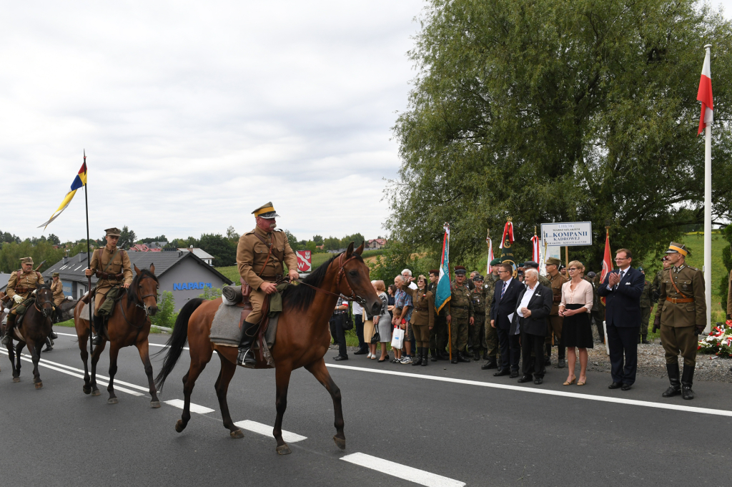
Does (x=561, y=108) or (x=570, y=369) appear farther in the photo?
(x=561, y=108)

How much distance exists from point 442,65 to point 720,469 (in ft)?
62.5

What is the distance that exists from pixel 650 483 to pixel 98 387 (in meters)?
8.61

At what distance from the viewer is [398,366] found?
11.2 m

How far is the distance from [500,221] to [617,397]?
472 inches

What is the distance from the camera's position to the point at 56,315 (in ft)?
49.0

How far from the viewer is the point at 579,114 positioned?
19938 mm

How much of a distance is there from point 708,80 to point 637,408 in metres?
10.4

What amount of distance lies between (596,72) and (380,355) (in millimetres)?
13797

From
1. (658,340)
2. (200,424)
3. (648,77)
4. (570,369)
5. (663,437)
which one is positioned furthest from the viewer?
(648,77)

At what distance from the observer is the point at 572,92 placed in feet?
64.8

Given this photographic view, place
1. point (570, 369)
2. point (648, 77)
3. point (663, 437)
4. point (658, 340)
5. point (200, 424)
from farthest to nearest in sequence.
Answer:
point (648, 77)
point (658, 340)
point (570, 369)
point (200, 424)
point (663, 437)

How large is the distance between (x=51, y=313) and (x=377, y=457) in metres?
9.20

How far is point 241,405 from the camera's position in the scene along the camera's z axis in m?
7.67

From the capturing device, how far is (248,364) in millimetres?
5941

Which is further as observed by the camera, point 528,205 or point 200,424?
point 528,205

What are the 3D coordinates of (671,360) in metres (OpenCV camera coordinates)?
(4.38, 1.68, 7.68)

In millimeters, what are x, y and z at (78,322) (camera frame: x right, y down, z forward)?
(-5279, 1443, 9820)

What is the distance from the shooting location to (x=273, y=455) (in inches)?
217

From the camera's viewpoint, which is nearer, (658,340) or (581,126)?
(658,340)

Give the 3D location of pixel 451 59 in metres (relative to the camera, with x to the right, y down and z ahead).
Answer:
(3.37, -7.24, 21.09)

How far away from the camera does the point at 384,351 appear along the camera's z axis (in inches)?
480

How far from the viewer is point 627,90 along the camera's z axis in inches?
731
